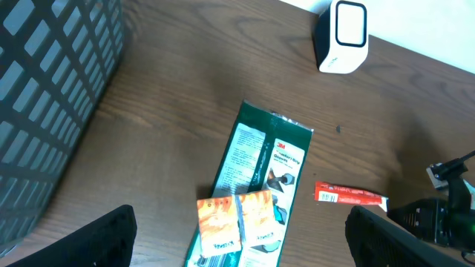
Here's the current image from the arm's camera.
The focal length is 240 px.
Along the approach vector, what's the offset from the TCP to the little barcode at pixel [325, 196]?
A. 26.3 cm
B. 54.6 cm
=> A. 26.3 cm
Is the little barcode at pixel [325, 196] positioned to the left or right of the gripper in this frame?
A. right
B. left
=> A. right
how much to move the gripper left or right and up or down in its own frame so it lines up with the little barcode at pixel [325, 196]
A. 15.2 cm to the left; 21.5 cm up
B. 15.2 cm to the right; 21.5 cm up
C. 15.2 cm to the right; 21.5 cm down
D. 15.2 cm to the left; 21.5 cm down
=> C. 15.2 cm to the right; 21.5 cm down
